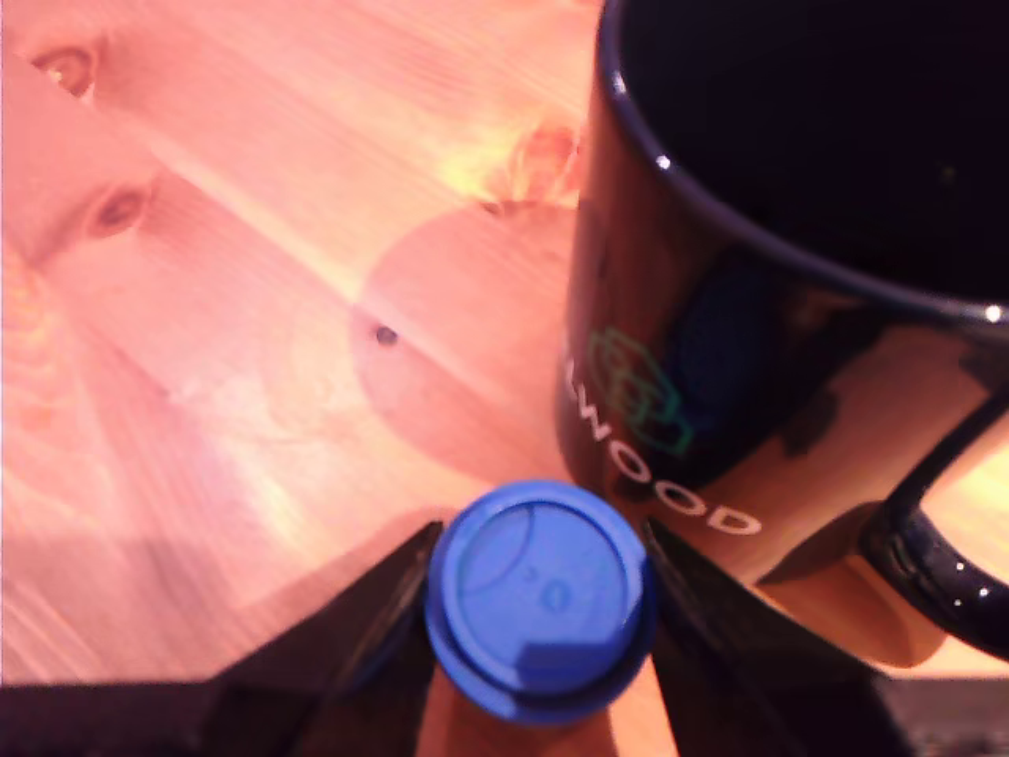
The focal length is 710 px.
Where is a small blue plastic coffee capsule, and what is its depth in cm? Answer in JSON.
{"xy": [541, 598], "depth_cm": 10.4}
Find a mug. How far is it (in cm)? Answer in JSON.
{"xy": [782, 379], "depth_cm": 8.6}
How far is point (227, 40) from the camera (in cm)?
23.9
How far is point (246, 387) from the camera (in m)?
0.174
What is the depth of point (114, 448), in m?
0.166
